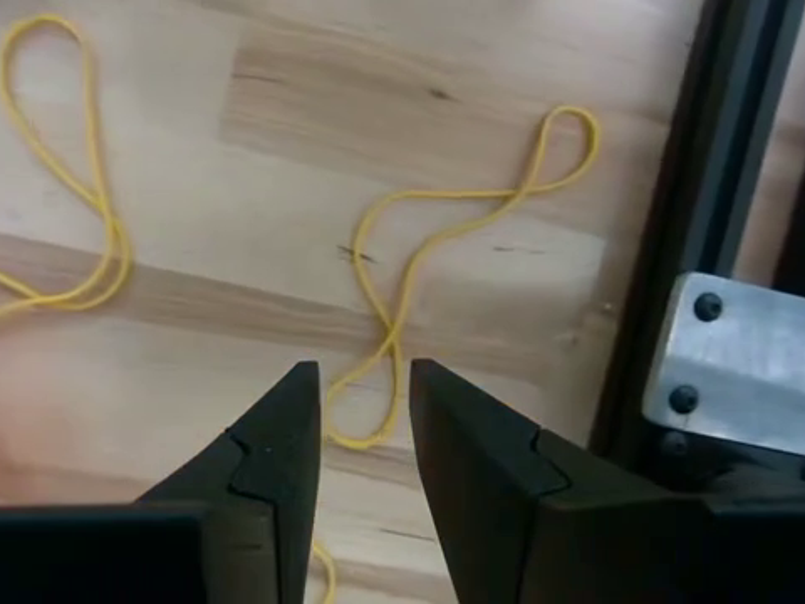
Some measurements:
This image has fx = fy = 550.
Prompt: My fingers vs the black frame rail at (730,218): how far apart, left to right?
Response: In the left-right direction, the black frame rail at (730,218) is displaced from the claw by 12.3 cm to the right.

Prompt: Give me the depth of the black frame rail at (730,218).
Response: From the look of it, the black frame rail at (730,218) is 17.7 cm from the camera.

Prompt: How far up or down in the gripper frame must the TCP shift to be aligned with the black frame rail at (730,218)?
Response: The up/down offset of the black frame rail at (730,218) from the tool axis, in the gripper's frame, is 1.9 cm up.

